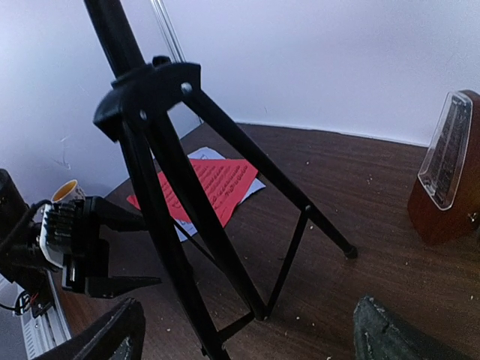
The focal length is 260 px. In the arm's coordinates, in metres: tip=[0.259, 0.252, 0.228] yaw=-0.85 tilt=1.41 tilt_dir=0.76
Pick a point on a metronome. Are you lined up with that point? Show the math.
Metronome: pixel (446, 173)
Going straight down, the gripper lands: below the picture
Error right in the picture ≈ 0.229 m
Error up in the picture ≈ 0.162 m
Picture right, in the arm's axes = (cos(yaw), sin(yaw)) = (cos(-0.85), sin(-0.85)) = (0.660, -0.751)
Picture up, in the arm's axes = (-sin(yaw), cos(yaw)) = (0.751, 0.660)
Move = error right × picture right + error up × picture up = 0.229 × (0.660, -0.751) + 0.162 × (0.751, 0.660) = (0.273, -0.065) m
New position = tip + move = (0.259, 0.252) + (0.273, -0.065) = (0.532, 0.187) m
Distance to move = √(0.273² + (-0.065)²) = 0.281 m
Lined up (within 0.02 m)? 0.281 ≥ 0.02, so no
